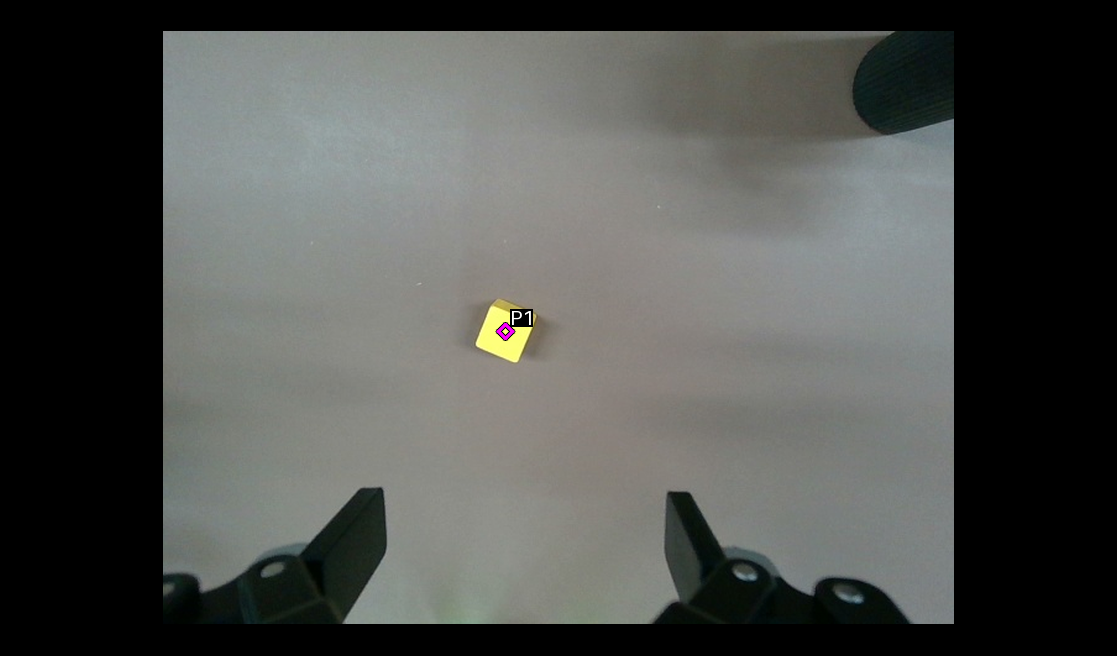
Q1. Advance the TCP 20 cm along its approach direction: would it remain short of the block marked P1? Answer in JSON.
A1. {"answer": true}

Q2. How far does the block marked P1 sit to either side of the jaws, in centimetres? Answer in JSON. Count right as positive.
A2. {"right_cm": -4.6}

